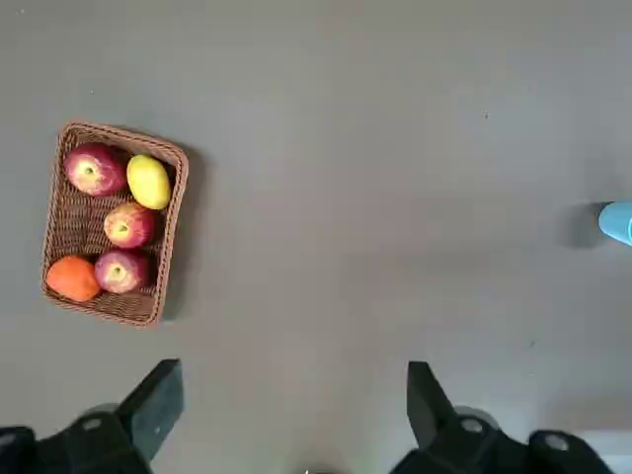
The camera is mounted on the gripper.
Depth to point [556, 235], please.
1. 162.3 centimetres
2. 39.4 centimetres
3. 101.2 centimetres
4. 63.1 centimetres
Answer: 4
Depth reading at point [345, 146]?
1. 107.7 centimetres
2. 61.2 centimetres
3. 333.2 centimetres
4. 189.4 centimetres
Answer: 2
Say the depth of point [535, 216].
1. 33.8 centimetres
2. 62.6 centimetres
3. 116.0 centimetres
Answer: 2
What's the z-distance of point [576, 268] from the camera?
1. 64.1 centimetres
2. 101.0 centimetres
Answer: 1
